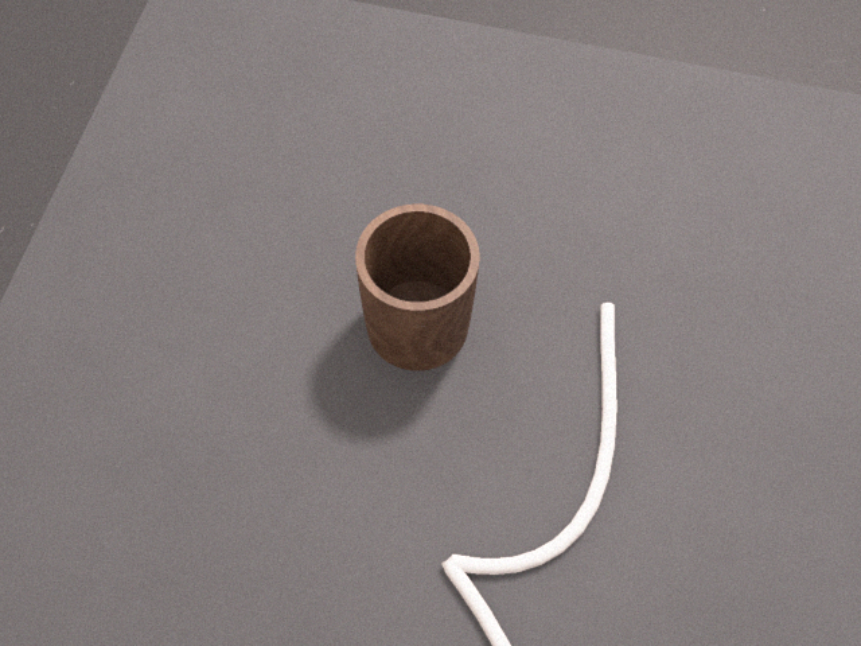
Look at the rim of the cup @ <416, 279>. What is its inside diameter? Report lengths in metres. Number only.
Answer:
0.045
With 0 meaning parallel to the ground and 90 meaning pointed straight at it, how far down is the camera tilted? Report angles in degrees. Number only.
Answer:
62
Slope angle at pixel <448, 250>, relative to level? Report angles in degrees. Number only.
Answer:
88
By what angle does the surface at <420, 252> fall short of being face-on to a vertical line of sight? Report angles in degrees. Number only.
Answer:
88
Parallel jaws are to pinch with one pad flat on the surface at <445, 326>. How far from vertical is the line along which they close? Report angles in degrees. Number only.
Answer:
88
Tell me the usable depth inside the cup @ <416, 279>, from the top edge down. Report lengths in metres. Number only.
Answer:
0.058
